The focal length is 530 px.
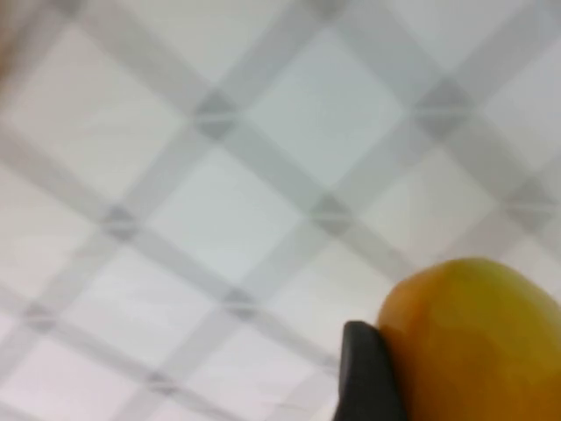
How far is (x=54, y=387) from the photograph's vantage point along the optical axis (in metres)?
0.186

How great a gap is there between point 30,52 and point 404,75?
0.321 feet

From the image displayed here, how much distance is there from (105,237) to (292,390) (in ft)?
0.292

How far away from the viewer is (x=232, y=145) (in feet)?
0.492

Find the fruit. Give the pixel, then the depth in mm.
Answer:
(478, 343), 98 mm

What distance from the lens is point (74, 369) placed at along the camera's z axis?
0.183 metres

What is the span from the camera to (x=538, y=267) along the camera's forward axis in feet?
0.564

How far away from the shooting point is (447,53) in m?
0.137

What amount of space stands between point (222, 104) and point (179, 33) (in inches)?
0.83

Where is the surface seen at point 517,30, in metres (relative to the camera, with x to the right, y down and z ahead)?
(0.063, -0.048, 0.137)

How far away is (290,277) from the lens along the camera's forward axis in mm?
172

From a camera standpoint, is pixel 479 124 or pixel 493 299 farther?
pixel 479 124

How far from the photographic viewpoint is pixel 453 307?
104 millimetres

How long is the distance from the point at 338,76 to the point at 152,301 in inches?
3.66

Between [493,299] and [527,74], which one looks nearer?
[493,299]

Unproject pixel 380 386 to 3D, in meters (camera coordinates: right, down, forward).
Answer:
(0.018, 0.029, 0.090)

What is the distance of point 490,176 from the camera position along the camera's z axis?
0.155 meters
